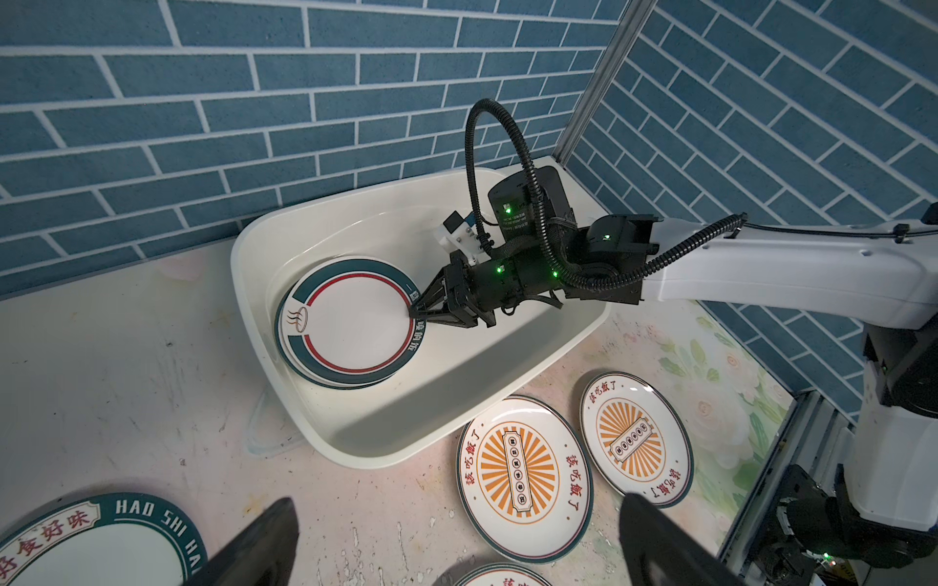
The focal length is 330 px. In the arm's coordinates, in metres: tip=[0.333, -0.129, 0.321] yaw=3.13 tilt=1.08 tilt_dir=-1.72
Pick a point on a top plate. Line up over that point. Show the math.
Top plate: pixel (350, 336)
Where the gripper would land: (376, 549)
Gap right in the picture ≈ -0.063 m
Gap up in the picture ≈ 0.214 m
Picture right, in the arm's axes = (cos(yaw), sin(yaw)) = (cos(3.13), sin(3.13)) = (-1.000, 0.012)
Picture up, in the arm's axes = (-sin(yaw), cos(yaw)) = (-0.012, -1.000)
Move = gap right × picture right + gap up × picture up = -0.063 × (-1.000, 0.012) + 0.214 × (-0.012, -1.000) = (0.060, -0.215) m
Goal = tip + move = (0.333, -0.129) + (0.060, -0.215) = (0.393, -0.344) m
Distance to move = √(0.060² + (-0.215)²) = 0.223 m
Lined up already (within 0.02 m)? 0.223 ≥ 0.02, so no
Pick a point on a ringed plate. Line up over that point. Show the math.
Ringed plate: pixel (522, 469)
Where the gripper would land: (376, 549)
Gap right in the picture ≈ 0.173 m
Gap up in the picture ≈ 0.080 m
Picture right, in the arm's axes = (cos(yaw), sin(yaw)) = (cos(3.13), sin(3.13)) = (-1.000, 0.012)
Picture up, in the arm's axes = (-sin(yaw), cos(yaw)) = (-0.012, -1.000)
Move = gap right × picture right + gap up × picture up = 0.173 × (-1.000, 0.012) + 0.080 × (-0.012, -1.000) = (-0.174, -0.078) m
Goal = tip + move = (0.333, -0.129) + (-0.174, -0.078) = (0.159, -0.207) m
Distance to move = √((-0.174)² + (-0.078)²) = 0.191 m
Lined up already (within 0.02 m)? 0.191 ≥ 0.02, so no
